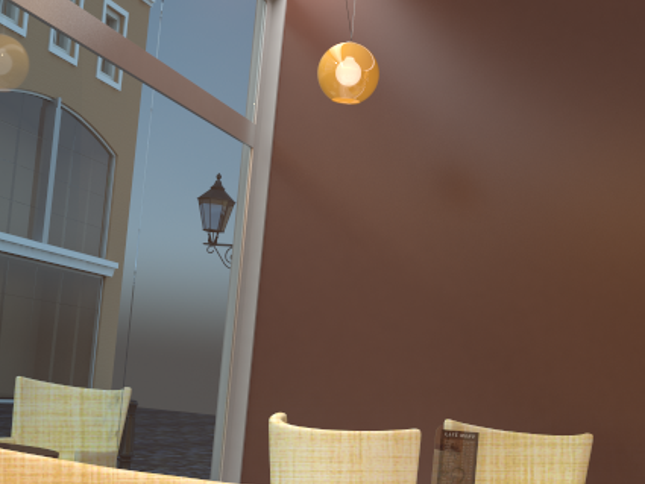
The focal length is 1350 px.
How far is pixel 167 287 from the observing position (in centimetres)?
695

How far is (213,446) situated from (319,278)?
1.18m

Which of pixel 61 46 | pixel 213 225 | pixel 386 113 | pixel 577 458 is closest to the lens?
pixel 61 46

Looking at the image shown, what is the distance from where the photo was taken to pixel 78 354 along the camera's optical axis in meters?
5.98

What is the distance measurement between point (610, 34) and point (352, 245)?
191 cm

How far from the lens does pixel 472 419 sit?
25.2 ft

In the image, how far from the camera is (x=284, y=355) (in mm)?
8030

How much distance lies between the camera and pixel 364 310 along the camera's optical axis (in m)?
7.94

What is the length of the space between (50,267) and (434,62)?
317 centimetres

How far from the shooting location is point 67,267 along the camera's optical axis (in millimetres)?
5836

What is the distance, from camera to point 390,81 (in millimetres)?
8066

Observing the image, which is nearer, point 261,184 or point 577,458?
point 577,458

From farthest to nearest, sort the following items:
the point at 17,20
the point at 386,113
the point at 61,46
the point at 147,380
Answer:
the point at 386,113
the point at 147,380
the point at 61,46
the point at 17,20

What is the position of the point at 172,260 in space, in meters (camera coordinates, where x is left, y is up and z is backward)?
(0.78, -0.10, -6.99)

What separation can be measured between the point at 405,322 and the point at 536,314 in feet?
2.50

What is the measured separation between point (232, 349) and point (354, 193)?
1179mm

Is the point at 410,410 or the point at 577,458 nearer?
the point at 577,458

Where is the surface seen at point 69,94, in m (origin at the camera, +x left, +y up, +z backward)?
(1.08, 0.63, -5.76)

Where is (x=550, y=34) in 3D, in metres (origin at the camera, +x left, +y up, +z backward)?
(-1.32, 1.20, -7.83)

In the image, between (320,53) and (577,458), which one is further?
(320,53)

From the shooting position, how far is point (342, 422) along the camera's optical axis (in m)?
7.89

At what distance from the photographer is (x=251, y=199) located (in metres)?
8.13

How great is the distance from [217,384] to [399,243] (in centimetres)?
135
